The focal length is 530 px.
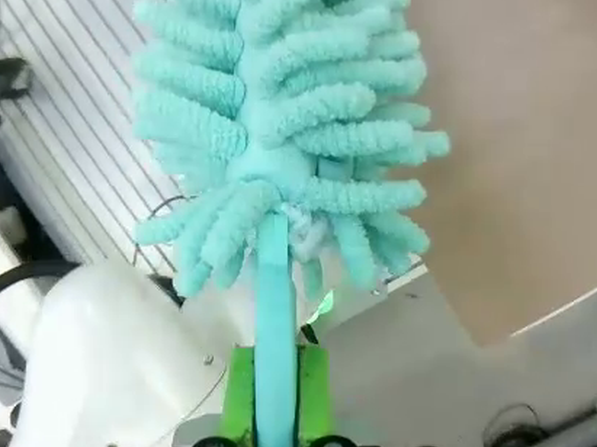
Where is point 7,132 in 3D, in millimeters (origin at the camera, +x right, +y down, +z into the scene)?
(-469, -151, 756)

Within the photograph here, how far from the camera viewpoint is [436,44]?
1.465ft

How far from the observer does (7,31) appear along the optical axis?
702 millimetres

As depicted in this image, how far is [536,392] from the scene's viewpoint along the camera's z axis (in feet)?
4.591

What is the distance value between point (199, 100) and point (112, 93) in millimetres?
630

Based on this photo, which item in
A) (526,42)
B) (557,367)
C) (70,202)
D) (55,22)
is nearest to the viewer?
(526,42)

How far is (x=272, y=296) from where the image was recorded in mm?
128

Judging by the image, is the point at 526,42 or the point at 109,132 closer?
the point at 526,42

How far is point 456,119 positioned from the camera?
0.463 m

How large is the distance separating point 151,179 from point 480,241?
449 millimetres

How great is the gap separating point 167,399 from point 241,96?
0.893 feet

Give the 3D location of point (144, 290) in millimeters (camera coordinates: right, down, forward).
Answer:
(-111, 49, 367)

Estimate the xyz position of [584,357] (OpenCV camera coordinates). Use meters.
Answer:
(0.830, 0.378, 1.332)

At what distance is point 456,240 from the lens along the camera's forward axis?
0.499 meters

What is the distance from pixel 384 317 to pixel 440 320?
0.523 feet

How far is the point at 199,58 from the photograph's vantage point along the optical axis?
12.8cm

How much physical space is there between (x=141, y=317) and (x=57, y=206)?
1.666ft

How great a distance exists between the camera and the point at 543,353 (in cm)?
135.8

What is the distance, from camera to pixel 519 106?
44.4 cm

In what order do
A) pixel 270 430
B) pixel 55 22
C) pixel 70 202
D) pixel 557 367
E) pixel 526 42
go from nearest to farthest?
pixel 270 430 → pixel 526 42 → pixel 55 22 → pixel 70 202 → pixel 557 367

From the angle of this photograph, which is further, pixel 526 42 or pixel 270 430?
pixel 526 42

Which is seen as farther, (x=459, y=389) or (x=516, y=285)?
(x=459, y=389)

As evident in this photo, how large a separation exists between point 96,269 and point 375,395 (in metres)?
1.323
